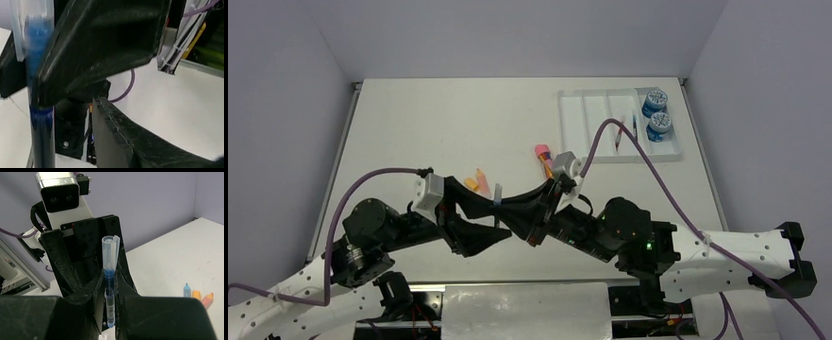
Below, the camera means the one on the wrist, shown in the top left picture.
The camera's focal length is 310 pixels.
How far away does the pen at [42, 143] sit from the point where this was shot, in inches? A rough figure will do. approx. 5 in
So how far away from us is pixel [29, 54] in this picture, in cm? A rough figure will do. approx. 10 cm
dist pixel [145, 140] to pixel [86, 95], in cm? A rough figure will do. approx. 46 cm
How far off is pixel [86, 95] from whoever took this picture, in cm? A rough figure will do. approx. 55 cm
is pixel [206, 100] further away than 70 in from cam nope
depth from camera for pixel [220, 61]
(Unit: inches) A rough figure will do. approx. 111 in
